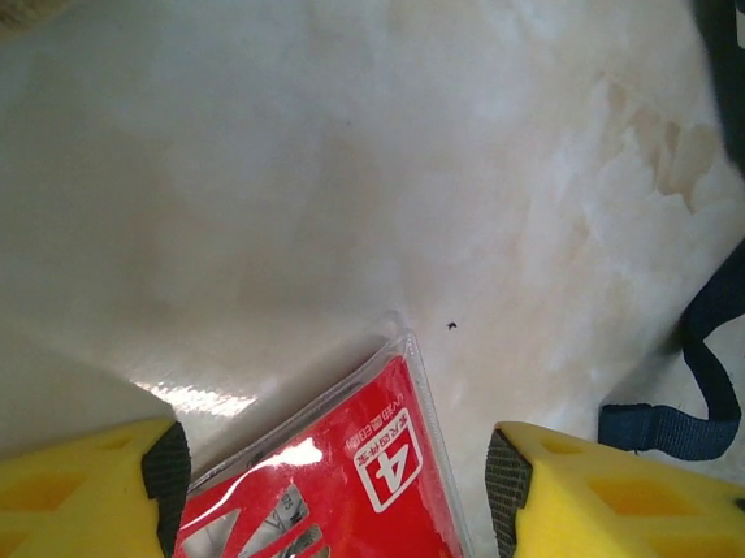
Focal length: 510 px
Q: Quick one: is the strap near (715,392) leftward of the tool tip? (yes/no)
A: No
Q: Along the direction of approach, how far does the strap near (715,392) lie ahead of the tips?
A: 74 mm
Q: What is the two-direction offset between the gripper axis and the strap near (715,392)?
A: 137 mm right and 52 mm down
